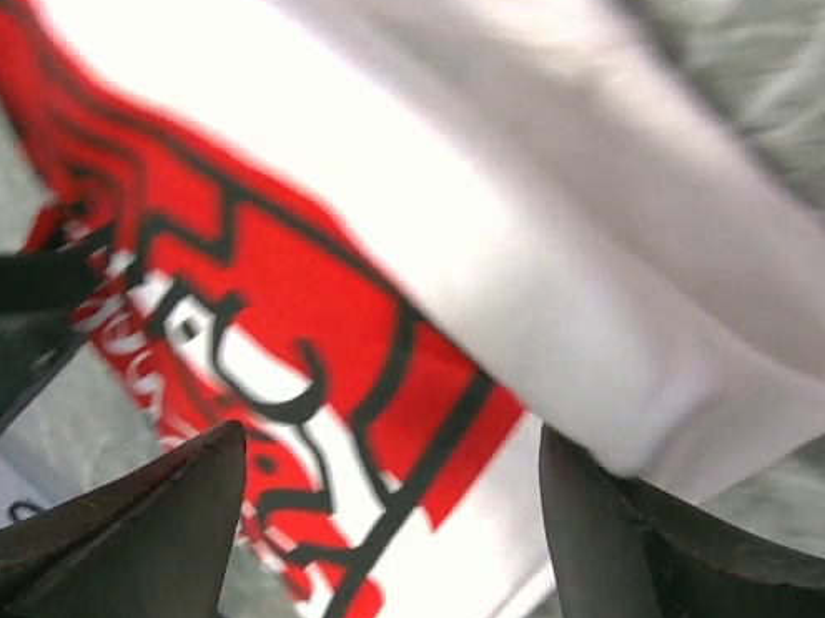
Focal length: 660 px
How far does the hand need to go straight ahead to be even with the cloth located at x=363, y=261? The cloth located at x=363, y=261 is 38 millimeters ahead.
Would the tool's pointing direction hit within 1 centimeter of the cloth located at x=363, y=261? Nope
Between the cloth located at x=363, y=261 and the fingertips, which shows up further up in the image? The cloth located at x=363, y=261 is further up in the image.
